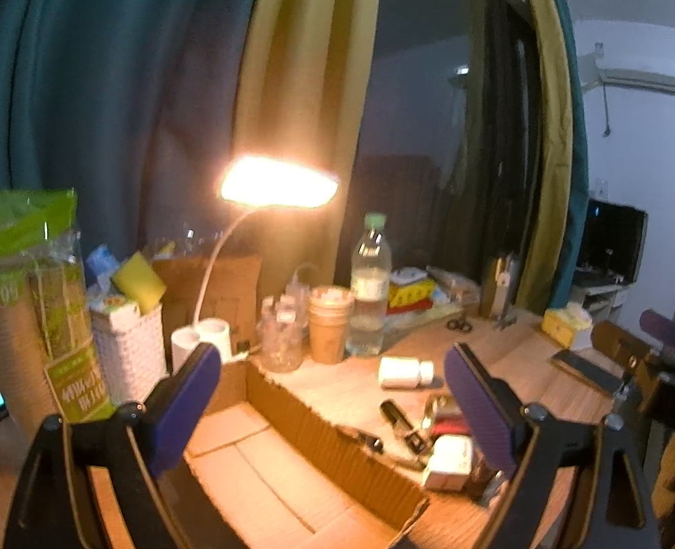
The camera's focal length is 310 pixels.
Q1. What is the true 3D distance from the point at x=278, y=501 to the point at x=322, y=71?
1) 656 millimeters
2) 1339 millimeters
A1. 1

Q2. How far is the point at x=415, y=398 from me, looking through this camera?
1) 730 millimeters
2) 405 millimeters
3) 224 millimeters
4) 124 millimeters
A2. 2

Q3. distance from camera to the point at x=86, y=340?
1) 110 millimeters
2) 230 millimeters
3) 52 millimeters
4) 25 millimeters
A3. 2

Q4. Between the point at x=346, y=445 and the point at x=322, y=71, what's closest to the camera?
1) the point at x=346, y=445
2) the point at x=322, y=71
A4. 1

